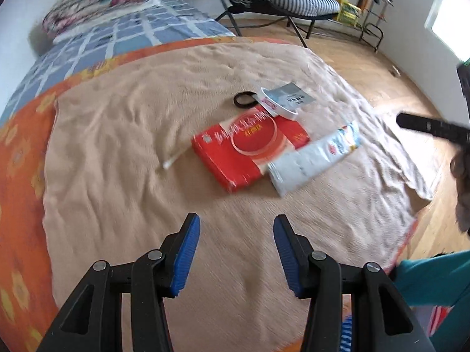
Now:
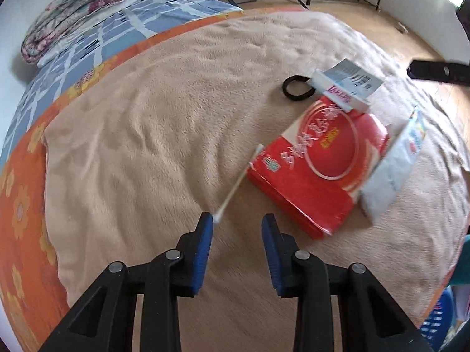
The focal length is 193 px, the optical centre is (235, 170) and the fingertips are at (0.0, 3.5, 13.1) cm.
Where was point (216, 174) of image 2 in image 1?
[173, 142]
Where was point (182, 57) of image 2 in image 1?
[174, 67]
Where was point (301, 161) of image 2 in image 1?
[227, 140]
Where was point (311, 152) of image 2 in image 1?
[236, 136]
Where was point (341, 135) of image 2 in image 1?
[262, 130]
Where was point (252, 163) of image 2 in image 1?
[195, 136]
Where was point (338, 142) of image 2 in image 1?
[259, 134]
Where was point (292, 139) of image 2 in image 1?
[225, 127]
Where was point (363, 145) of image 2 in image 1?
[280, 139]
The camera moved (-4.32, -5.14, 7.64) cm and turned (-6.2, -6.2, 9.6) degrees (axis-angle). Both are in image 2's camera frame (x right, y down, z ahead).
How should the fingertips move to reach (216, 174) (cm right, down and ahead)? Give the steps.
In image 1: (173, 142)
Lens distortion: small
Corrected for the turn = (173, 142) rotated by (6.2, 6.2, -9.6) degrees = (189, 130)
Shift in y = 130 - 174 = -44 px
Pixels from centre = 130 - 170 = -40 px
Depth = (focal length × move down - pixels from centre × move ahead) / shift = (193 × (-5.14) - (-40) × 7.64) / (-44) = (-992.02 - (-305.6)) / (-44) = -686.42 / (-44) = 15.6 cm
Right of the camera = (x - centre x) × depth / focal length = (216 - 235) × 15.6 / 193 = -1.5 cm
Down from the camera = (y - centre y) × depth / focal length = (174 - 170) × 15.6 / 193 = 0.3 cm
From the fingertips = (right, down, depth) - fingertips = (-1.5, 0.3, 15.6) - (0.0, 3.5, 13.1) = (-1.5, -3.2, 2.5) cm
Between the fingers? no
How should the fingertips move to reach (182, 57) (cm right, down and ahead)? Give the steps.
In image 1: (174, 67)
Lens distortion: too large to triangulate
Depth by eye ≈ 22.5 cm
Right of the camera ≈ -7.3 cm
Down from the camera ≈ -15.6 cm
From the fingertips = (right, down, depth) - fingertips = (-7.3, -15.6, 22.5) - (0.0, 3.5, 13.1) = (-7.3, -19.1, 9.4) cm
Between the fingers? no
